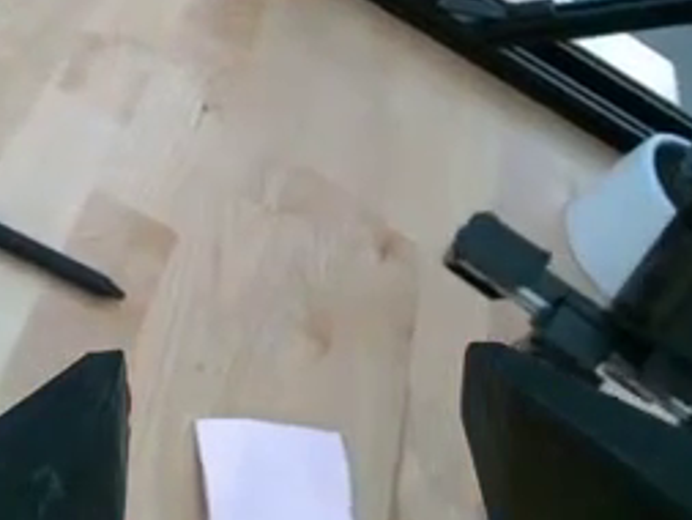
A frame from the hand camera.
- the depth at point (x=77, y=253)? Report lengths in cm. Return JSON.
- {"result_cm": 39.8}
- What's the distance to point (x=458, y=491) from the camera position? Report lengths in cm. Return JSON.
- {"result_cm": 45.0}
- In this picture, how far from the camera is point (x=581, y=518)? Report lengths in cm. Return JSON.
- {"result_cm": 8.5}
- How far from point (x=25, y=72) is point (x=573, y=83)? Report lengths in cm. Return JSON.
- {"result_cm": 42.7}
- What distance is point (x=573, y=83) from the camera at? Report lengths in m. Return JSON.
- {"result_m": 0.700}
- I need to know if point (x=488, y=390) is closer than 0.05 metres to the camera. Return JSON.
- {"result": false}
